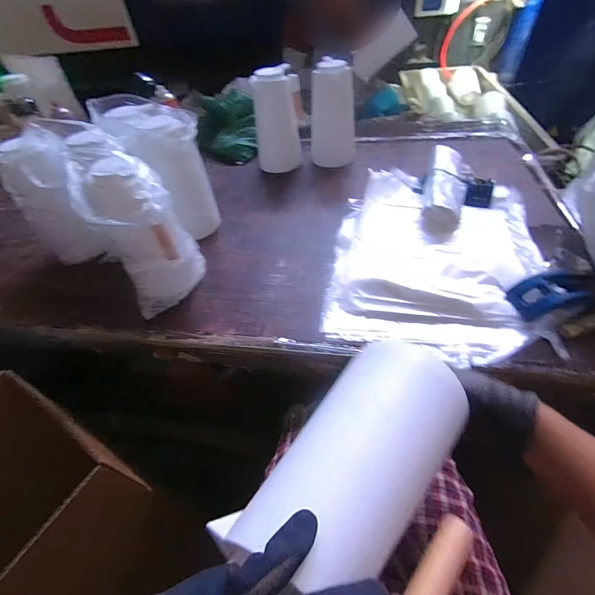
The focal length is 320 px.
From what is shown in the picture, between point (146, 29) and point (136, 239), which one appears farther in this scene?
point (146, 29)

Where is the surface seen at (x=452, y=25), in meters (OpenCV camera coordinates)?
(0.838, -1.470, 1.754)

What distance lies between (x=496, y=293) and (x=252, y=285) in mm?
444

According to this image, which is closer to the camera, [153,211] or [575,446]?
[575,446]

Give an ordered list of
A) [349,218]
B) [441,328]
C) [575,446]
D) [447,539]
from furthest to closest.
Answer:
[349,218]
[441,328]
[575,446]
[447,539]

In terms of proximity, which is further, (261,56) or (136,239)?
(261,56)

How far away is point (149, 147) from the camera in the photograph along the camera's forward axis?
1.996ft

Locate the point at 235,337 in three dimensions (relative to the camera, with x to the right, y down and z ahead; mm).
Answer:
(-107, 69, 560)

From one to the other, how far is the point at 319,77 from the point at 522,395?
862mm

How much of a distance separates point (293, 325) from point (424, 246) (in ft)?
1.066

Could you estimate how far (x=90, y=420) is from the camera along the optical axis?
0.902m

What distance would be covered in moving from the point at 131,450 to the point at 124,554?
0.430 m

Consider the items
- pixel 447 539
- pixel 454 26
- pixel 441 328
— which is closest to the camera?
pixel 447 539

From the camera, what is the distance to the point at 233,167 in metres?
0.977

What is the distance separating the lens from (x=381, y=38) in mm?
1262

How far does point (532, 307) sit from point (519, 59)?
6.282 ft

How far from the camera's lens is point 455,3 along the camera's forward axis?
64.71 inches

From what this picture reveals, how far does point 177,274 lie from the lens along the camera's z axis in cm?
57.6

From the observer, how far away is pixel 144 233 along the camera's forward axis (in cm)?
50.8

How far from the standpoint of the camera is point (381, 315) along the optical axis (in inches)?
22.81

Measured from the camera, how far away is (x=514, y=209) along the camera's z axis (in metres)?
0.721

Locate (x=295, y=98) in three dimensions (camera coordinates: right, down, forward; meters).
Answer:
(-0.006, -0.574, 0.937)

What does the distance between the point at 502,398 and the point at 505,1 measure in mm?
2407
